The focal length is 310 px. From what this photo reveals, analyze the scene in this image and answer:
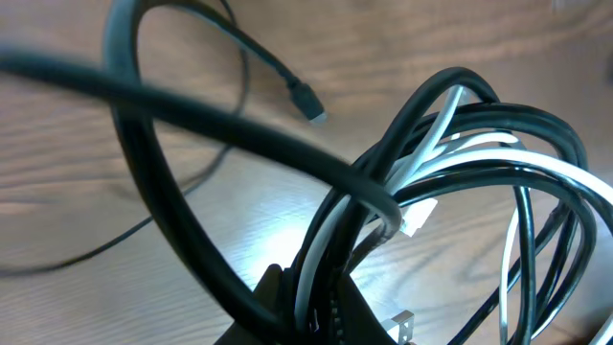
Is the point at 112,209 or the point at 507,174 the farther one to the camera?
the point at 112,209

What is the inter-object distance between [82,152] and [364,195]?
0.290m

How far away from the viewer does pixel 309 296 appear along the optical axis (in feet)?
0.240

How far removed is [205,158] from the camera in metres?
0.294

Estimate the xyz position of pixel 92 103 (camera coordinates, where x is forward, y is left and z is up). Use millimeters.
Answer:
(269, 189, 60)

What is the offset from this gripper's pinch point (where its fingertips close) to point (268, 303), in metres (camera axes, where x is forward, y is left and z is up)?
(-0.027, 0.008, 0.005)

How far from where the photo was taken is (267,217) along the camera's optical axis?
313mm

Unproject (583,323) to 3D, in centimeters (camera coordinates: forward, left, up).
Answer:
(40.6, -36.2, -19.8)

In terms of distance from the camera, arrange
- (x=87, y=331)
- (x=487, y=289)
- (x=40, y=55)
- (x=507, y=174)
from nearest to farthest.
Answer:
(x=507, y=174), (x=40, y=55), (x=87, y=331), (x=487, y=289)

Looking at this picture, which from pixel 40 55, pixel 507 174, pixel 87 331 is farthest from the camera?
pixel 87 331

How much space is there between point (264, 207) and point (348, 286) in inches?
9.51

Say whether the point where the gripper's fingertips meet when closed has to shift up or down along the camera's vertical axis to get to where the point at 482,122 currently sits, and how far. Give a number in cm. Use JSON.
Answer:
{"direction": "up", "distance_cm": 5.0}

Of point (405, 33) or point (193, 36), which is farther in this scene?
point (405, 33)

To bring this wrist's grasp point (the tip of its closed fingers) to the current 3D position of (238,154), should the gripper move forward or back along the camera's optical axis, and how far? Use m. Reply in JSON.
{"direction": "forward", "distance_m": 0.204}

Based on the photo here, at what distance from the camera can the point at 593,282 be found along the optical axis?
15.76 inches

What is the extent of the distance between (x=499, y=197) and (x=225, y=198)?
307 mm

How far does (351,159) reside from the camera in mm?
320

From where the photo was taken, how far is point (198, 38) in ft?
0.916

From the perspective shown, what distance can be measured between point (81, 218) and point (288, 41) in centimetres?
25.1

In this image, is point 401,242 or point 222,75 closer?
point 222,75

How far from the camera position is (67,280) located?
28.6 centimetres

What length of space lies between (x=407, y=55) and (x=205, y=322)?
34.2cm

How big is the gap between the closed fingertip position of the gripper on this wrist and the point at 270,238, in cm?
22.6

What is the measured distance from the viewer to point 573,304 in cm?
39.9

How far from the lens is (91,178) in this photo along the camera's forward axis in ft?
0.914

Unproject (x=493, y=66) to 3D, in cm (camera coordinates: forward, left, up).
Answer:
(33.5, -20.1, 11.6)

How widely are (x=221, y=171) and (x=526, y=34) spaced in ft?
1.172
